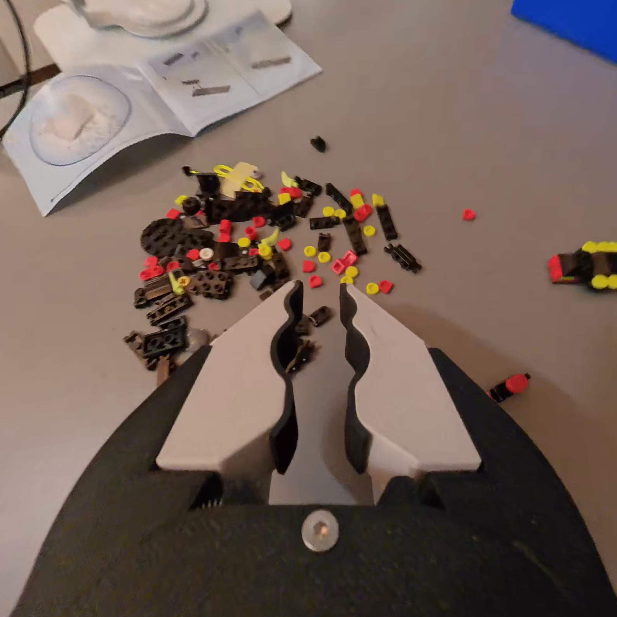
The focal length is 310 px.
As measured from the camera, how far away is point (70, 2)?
305 mm

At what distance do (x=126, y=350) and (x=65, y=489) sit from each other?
0.078 m

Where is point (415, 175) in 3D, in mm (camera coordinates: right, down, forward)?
(83, -102, 240)

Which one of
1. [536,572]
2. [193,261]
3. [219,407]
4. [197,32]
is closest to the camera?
[536,572]

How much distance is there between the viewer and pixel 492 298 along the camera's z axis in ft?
0.646

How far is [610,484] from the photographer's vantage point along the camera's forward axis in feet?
0.498

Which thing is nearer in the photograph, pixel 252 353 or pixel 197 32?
pixel 252 353

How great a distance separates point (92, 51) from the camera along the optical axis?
0.317m

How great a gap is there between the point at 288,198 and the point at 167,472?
8.05 inches

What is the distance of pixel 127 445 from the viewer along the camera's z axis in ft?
0.225

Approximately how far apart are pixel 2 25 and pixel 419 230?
47.4cm

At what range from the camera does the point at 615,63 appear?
0.271m

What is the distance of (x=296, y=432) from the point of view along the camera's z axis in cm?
15.8

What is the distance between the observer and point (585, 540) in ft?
0.160

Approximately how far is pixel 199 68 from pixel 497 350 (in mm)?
342

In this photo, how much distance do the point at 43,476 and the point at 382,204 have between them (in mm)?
264

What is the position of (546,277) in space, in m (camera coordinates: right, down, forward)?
(0.159, -0.020, 0.199)

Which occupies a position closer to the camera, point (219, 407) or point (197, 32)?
point (219, 407)

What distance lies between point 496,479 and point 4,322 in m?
0.283

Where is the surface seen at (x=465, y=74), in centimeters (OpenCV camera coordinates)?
(14.2, -20.9, 27.9)

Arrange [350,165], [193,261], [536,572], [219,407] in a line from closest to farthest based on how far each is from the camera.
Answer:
1. [536,572]
2. [219,407]
3. [193,261]
4. [350,165]

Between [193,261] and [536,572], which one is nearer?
[536,572]

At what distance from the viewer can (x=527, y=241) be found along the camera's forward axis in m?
0.211
